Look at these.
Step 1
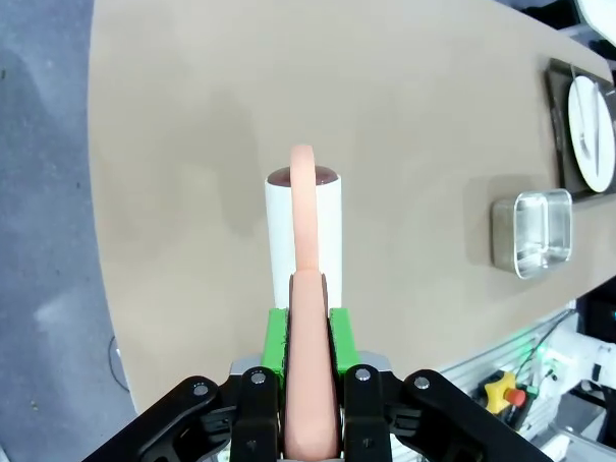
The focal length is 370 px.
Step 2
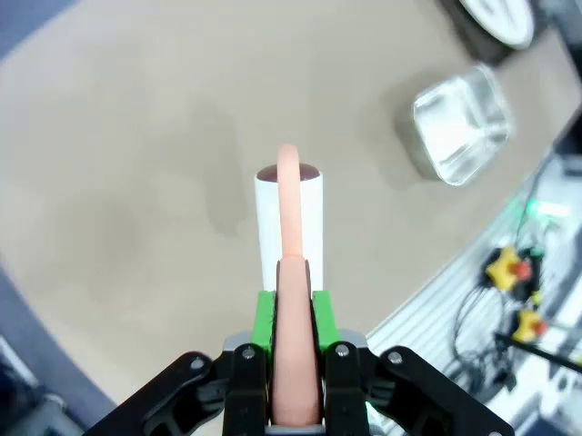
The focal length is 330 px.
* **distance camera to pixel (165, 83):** 34cm
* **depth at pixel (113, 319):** 34cm
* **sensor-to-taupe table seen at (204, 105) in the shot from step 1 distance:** 36cm
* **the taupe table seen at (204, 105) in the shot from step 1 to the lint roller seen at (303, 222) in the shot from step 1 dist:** 25cm
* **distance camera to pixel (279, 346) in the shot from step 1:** 12cm
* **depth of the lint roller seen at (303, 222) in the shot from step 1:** 17cm
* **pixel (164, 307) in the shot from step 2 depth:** 36cm
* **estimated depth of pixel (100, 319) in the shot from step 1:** 106cm
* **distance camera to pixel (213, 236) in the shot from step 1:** 37cm
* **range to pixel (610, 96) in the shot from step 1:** 70cm
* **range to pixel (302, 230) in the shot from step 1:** 17cm
